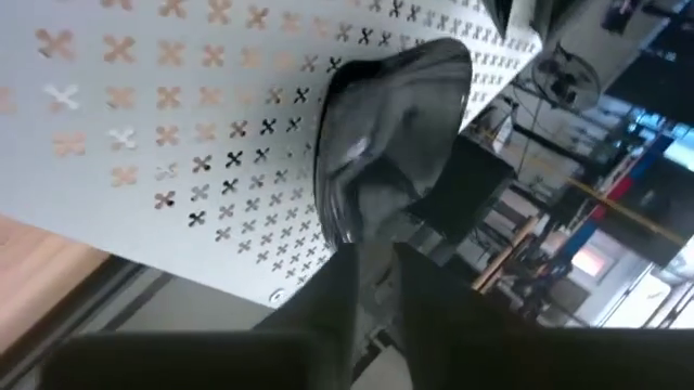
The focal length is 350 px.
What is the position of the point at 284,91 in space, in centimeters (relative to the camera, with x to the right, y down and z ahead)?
(-2.0, -3.6, 12.0)

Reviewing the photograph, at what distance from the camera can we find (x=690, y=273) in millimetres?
2548

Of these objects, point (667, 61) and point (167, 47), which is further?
point (667, 61)

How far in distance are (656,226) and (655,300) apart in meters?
0.873

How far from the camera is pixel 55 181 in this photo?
0.291ft

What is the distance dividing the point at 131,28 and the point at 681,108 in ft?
14.383

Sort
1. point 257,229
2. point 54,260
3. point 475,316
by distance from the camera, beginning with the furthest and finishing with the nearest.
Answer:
1. point 54,260
2. point 257,229
3. point 475,316

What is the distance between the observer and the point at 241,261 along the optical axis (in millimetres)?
159

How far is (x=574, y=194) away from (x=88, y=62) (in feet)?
9.235

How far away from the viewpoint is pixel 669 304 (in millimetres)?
2530

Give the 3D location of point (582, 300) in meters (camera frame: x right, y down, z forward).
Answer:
(1.746, 0.754, 2.548)

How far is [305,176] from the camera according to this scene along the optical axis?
15.4cm

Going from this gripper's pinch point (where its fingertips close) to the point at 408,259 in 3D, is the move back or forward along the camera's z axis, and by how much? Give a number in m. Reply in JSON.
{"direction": "back", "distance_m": 0.018}

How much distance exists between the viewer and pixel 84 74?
0.261 feet

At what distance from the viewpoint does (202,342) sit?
0.113 ft

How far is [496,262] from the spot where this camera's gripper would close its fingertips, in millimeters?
2592

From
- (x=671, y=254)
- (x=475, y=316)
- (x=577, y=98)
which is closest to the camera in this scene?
(x=475, y=316)

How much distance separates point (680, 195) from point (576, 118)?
46.01 inches

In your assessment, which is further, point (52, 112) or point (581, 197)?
point (581, 197)

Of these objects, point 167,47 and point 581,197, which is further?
point 581,197

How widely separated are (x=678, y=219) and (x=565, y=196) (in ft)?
1.926

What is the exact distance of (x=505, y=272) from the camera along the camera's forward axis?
8.749 ft

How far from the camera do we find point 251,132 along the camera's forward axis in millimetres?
121

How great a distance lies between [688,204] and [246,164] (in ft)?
9.463

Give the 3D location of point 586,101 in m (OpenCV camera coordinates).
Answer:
(1.792, -0.713, 2.579)

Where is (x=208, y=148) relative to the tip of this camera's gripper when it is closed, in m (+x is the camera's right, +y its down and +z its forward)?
(-0.054, -0.034, 0.004)

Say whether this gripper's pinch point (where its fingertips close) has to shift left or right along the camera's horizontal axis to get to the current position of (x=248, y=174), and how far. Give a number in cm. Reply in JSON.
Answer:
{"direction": "left", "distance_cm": 4.6}
